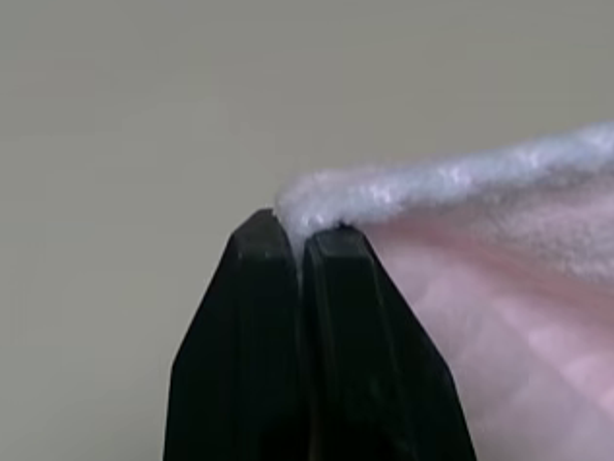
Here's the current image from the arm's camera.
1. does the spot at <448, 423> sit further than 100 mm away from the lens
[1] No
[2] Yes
1
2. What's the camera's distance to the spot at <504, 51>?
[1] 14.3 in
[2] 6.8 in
1
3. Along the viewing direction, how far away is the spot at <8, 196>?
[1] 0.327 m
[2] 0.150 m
1
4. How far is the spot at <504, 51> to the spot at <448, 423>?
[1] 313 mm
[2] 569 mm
1
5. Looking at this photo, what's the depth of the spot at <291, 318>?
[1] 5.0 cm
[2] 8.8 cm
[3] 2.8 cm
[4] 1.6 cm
2
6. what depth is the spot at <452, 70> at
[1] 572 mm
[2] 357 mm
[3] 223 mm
2
